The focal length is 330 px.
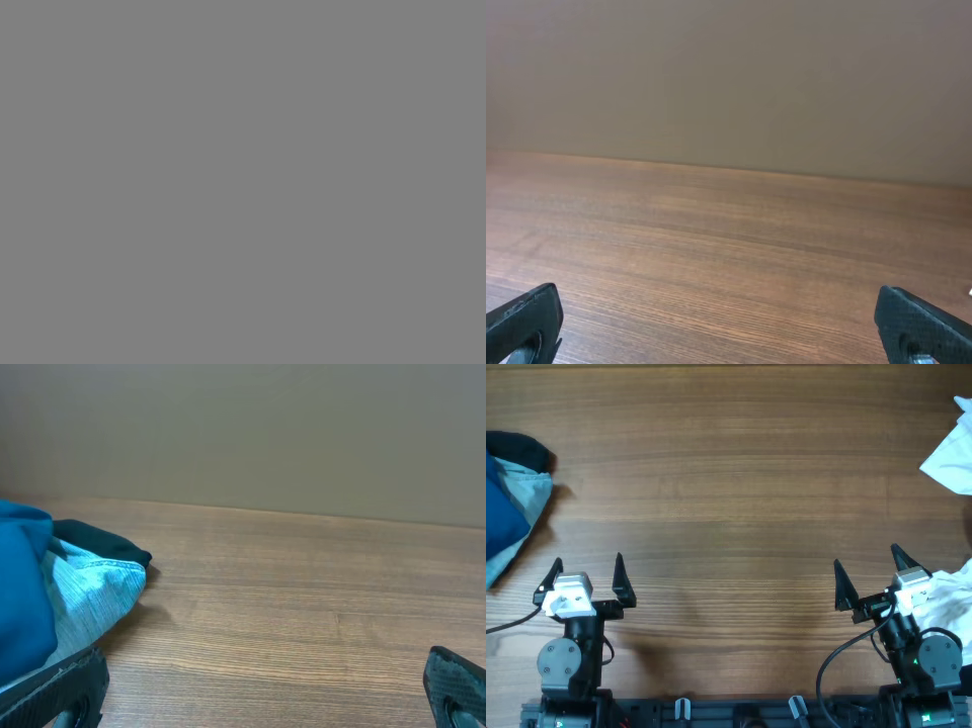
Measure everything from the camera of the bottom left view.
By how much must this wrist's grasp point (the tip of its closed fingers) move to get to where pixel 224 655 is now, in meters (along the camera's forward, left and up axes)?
(0.222, 0.024, -0.071)

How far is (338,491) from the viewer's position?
58.7 centimetres

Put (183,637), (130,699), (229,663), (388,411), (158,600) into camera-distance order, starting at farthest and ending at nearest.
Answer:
(388,411)
(158,600)
(183,637)
(229,663)
(130,699)

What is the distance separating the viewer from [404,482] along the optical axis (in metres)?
0.562

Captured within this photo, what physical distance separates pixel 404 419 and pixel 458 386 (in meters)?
0.089

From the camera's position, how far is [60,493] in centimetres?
65.9

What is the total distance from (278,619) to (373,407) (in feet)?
1.233

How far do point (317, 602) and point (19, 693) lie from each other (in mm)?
350

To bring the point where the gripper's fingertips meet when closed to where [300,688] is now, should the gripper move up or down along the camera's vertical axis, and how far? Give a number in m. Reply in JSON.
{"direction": "down", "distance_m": 0.092}

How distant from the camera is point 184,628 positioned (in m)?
0.348

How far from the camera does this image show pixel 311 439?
54.7 cm

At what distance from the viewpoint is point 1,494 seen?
662 mm

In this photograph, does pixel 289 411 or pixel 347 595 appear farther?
pixel 289 411

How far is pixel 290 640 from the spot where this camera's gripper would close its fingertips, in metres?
0.252

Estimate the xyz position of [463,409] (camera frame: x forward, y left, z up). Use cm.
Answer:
(49.1, -35.1, 21.8)

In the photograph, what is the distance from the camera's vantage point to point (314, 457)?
562 millimetres

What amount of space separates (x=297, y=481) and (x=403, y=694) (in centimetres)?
40.0

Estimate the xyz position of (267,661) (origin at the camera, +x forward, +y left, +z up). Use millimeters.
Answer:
(311, -24, -110)

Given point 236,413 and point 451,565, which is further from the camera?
point 236,413

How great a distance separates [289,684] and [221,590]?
15.2cm

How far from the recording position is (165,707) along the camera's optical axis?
269 millimetres

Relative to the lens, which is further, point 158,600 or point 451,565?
point 451,565

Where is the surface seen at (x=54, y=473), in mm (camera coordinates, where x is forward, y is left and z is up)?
(639, 349, 135)

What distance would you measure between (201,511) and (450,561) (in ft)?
1.389

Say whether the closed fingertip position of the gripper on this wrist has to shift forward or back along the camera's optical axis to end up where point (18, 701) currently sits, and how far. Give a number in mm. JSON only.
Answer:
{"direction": "back", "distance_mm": 28}

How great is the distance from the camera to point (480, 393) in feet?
1.567

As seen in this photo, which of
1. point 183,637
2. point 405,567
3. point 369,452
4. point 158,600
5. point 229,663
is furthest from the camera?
point 369,452
